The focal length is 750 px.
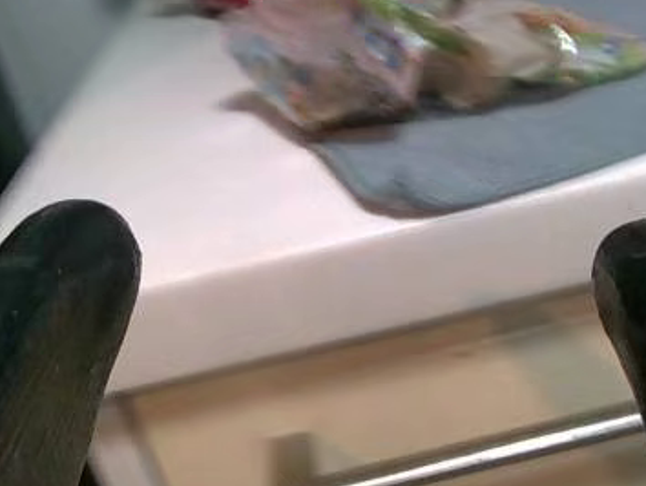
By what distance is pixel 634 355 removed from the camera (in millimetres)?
92

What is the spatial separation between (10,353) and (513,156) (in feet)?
0.61

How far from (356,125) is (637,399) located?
0.559 ft

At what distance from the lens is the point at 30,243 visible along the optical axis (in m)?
0.08

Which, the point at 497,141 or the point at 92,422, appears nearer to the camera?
the point at 92,422

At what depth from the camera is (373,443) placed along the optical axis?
0.24 metres

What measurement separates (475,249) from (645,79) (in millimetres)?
101

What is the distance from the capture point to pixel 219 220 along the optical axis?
232 millimetres

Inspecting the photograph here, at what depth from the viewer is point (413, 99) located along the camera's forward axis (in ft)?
0.76

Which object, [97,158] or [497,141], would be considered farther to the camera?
[97,158]

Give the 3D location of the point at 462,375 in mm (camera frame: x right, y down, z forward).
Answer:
(43, 41, 235)

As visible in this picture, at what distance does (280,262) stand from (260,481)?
0.273ft

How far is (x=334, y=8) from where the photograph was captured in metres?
0.24

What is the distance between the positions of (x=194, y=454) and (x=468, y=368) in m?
0.09

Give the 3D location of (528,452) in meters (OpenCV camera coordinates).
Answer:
(0.065, 0.066, 0.243)

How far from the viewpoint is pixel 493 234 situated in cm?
20.6

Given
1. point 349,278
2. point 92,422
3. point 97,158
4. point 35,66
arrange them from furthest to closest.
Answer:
1. point 35,66
2. point 97,158
3. point 349,278
4. point 92,422

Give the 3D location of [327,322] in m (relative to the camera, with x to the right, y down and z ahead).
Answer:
(0.001, 0.022, 0.211)

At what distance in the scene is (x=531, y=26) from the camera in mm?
251

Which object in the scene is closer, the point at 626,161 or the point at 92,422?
the point at 92,422

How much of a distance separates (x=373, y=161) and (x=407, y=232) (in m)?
0.04

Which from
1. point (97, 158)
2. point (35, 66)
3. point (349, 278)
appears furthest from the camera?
point (35, 66)

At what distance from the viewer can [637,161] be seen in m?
0.21
